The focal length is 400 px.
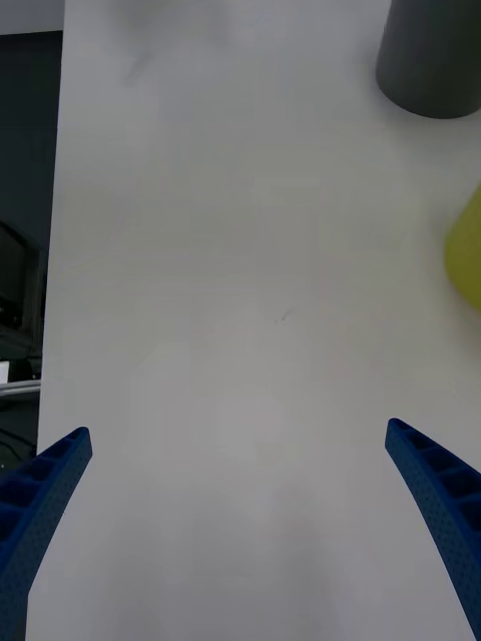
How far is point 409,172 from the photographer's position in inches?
18.26

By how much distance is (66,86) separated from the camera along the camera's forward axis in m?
0.503

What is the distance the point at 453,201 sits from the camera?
44.8 cm

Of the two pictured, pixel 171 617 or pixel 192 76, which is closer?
pixel 171 617

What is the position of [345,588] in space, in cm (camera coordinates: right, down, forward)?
(8.7, 21.2, 31.1)

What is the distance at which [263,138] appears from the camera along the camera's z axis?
0.484 metres

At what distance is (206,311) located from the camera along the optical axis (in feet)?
1.301

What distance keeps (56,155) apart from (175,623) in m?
0.486

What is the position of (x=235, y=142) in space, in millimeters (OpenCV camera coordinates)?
(-1, -222, 482)

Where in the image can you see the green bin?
[465, 251]

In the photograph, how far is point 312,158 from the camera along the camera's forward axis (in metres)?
0.473

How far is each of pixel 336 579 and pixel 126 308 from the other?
301 millimetres

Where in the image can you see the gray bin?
(431, 54)

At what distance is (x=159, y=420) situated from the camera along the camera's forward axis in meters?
0.354

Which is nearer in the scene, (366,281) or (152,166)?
(366,281)

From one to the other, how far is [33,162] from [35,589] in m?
1.482

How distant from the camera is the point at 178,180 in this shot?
457 millimetres

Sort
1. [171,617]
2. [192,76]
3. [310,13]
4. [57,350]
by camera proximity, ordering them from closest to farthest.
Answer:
[171,617], [57,350], [192,76], [310,13]

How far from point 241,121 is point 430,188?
0.801 ft
